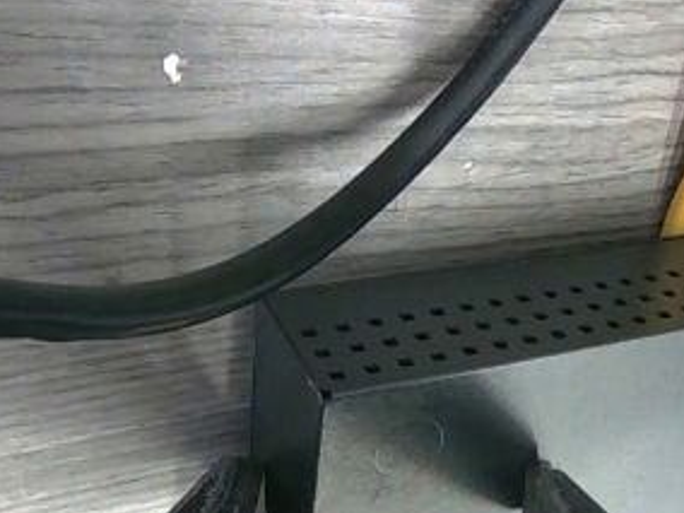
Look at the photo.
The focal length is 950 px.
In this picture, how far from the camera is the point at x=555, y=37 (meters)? 0.140 m.
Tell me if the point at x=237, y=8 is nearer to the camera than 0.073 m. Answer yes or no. No.
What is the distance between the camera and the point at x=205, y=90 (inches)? 4.7 in.
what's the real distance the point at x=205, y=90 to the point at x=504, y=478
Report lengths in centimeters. 7.1 cm.
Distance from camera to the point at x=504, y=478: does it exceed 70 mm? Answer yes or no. Yes.
